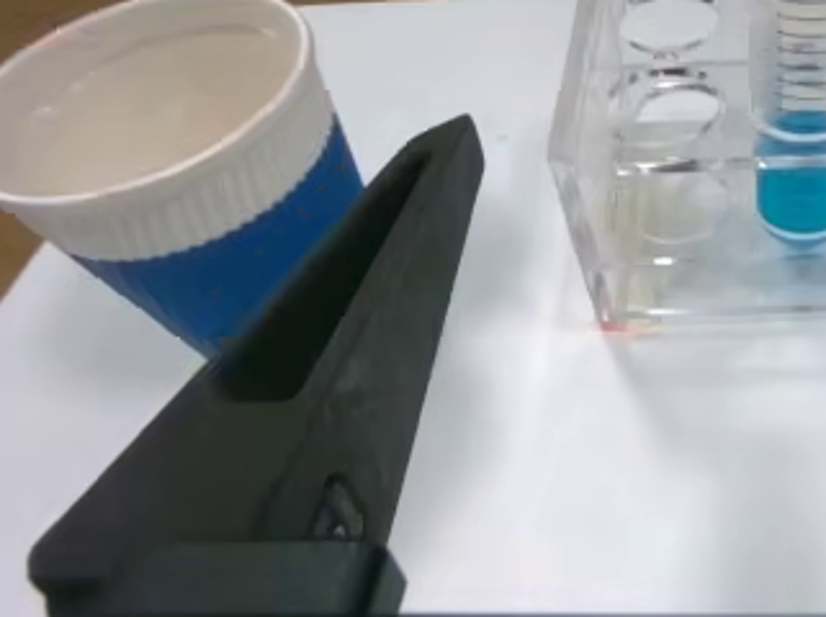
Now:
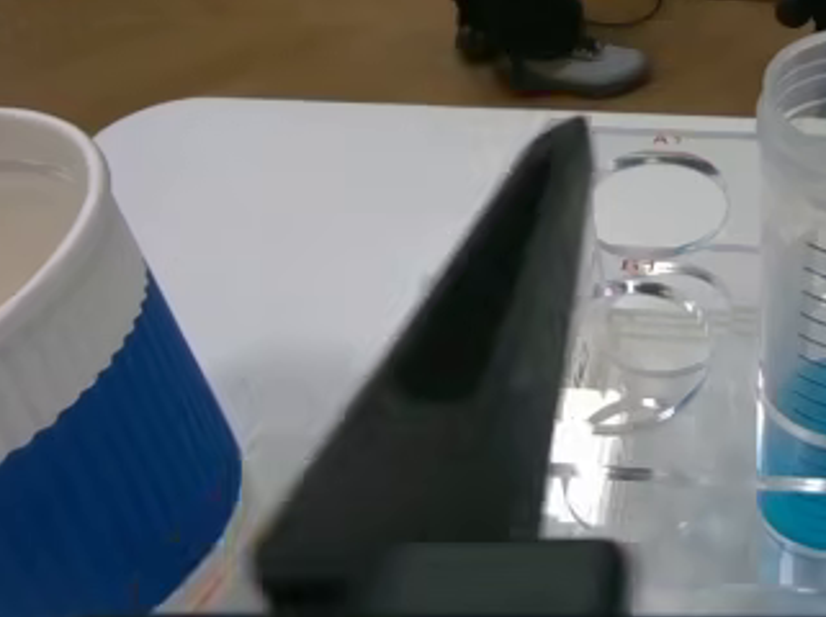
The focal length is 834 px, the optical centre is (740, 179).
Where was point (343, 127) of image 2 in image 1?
[391, 20]
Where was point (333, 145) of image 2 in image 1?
[386, 34]
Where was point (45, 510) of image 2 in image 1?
[298, 242]
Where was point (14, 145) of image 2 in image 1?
[220, 13]
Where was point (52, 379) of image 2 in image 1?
[302, 148]
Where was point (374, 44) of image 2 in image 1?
out of view
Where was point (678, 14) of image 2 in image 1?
out of view
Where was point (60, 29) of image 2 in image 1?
out of view
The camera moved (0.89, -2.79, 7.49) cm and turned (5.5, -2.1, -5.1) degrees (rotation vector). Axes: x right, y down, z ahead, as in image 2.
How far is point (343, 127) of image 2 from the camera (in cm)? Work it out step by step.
Same point in image 1: (391, 20)
Lens distortion: small
Without the rotation = (391, 20) rotated by (-5.5, 2.1, 5.1) degrees = (443, 75)
Disparity in x = 443 − 343 = 100 px
Pixels from centre = 443 − 740 = -297 px
Depth = (focal length × move right − pixels from centre × move ahead) / disparity = (834 × 0.89 − (-297) × 7.49) / 100 = (742.26 − (-2224.53)) / 100 = 2966.79 / 100 = 29.7 cm
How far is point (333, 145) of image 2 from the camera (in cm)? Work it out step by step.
Same point in image 1: (386, 34)
Lens distortion: small
Without the rotation = (386, 34) rotated by (-5.5, 2.1, 5.1) degrees = (436, 88)
Disparity in x = 436 − 333 = 103 px
Pixels from centre = 436 − 740 = -304 px
Depth = (focal length × move right − pixels from centre × move ahead) / disparity = (834 × 0.89 − (-304) × 7.49) / 103 = (742.26 − (-2276.96)) / 103 = 3019.22 / 103 = 29.3 cm
